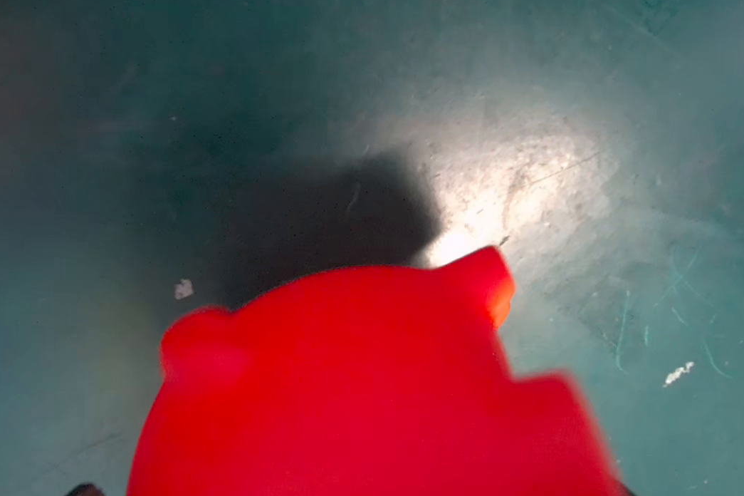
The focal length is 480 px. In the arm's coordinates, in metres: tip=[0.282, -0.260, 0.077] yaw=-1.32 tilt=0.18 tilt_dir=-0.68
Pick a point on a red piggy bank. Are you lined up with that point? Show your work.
Red piggy bank: pixel (352, 469)
Where the gripper would land: (344, 470)
Offset right in the picture ≈ 0.001 m
Offset up in the picture ≈ 0.010 m
Picture right, in the arm's axes = (cos(yaw), sin(yaw)) = (cos(-1.32), sin(-1.32)) = (0.248, -0.969)
Picture up, in the arm's axes = (-sin(yaw), cos(yaw)) = (0.969, 0.248)
Move = offset right × picture right + offset up × picture up = 0.001 × (0.248, -0.969) + 0.010 × (0.969, 0.248) = (0.010, 0.002) m
Goal = tip + move = (0.282, -0.260) + (0.010, 0.002) = (0.292, -0.258) m
Length of the move = √(0.010² + 0.002²) = 0.010 m
Lined up (within 0.02 m)? 0.010 < 0.02, so yes
